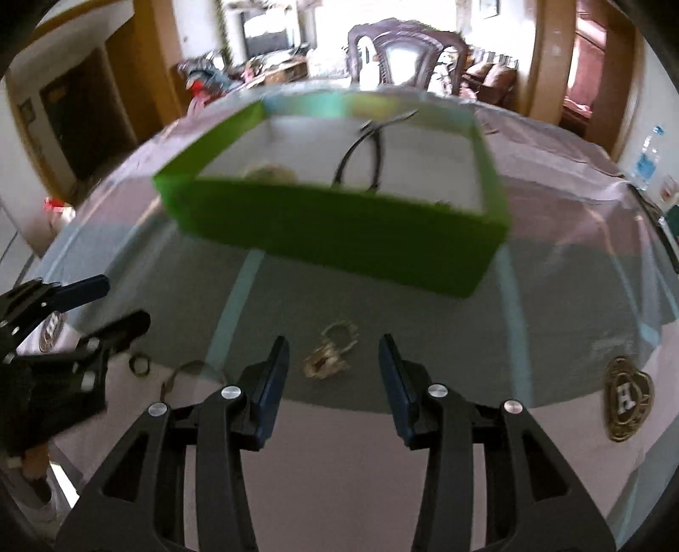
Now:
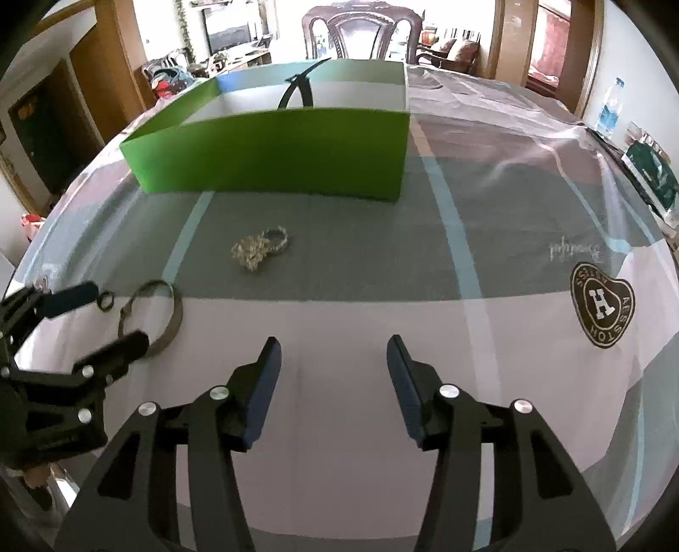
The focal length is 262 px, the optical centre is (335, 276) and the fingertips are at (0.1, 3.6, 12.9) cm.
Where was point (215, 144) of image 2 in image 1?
[269, 206]
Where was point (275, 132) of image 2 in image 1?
[341, 210]
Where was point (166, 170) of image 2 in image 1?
[207, 215]
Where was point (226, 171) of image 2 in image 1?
[279, 235]
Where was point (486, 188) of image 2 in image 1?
[546, 278]
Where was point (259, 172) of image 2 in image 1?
[321, 247]
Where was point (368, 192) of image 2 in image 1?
[440, 287]
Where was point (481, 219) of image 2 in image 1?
[541, 319]
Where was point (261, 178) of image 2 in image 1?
[322, 253]
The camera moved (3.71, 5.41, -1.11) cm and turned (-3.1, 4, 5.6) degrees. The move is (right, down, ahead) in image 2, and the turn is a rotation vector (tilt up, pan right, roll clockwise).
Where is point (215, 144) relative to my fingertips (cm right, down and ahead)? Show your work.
In image 1: (269, 206)
Lens distortion: too large to triangulate
Estimated depth ≈ 16.8 cm
Right of the camera ≈ -9.3 cm
Down from the camera ≈ -10.2 cm
From the fingertips = (right, down, depth) - fingertips = (-9.3, -10.2, 16.8) - (0.1, 3.6, 12.9) = (-9.4, -13.8, 3.9) cm
Would closing now pinch that exact spot? no
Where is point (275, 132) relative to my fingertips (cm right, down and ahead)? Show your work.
In image 1: (341, 210)
Lens distortion: too large to triangulate
Estimated depth ≈ 15.5 cm
Right of the camera ≈ -4.1 cm
Down from the camera ≈ -9.8 cm
From the fingertips = (right, down, depth) - fingertips = (-4.1, -9.8, 15.5) - (0.1, 3.6, 12.9) = (-4.2, -13.4, 2.6) cm
Would closing now pinch that exact spot? no
